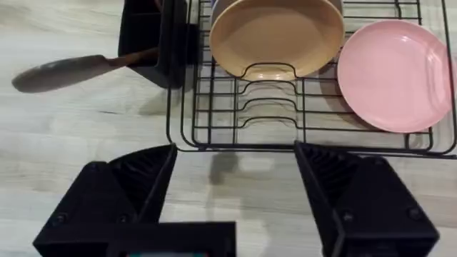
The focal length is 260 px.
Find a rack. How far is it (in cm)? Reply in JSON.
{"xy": [237, 115], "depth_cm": 43.0}
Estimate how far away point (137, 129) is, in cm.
43.0
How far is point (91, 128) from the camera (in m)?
0.43
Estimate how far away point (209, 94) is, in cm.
43.6
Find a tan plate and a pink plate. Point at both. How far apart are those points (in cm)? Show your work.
Tan plate: pixel (284, 31), depth ~ 35.4 cm
Pink plate: pixel (394, 78), depth ~ 41.3 cm
Offset in the image plane ~ 19.3 cm
Depth offset = 41.3 - 35.4 = 5.9 cm
Distance = sqrt(offset in the image plane**2 + depth offset**2) = sqrt(19.3**2 + 5.9**2) = 20.2 cm
